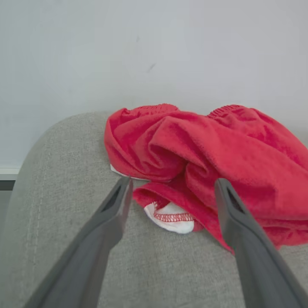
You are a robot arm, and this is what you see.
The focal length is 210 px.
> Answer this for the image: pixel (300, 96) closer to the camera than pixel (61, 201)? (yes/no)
no
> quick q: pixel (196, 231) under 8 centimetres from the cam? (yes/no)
no
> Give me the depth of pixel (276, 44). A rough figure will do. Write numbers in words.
thirty-six centimetres
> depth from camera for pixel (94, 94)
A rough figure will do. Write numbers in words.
thirty-eight centimetres
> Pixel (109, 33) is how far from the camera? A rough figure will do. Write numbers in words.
thirty-two centimetres
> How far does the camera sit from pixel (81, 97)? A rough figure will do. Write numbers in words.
thirty-nine centimetres
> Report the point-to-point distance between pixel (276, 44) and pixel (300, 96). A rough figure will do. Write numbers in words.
sixteen centimetres
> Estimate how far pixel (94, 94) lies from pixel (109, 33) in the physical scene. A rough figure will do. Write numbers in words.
ten centimetres
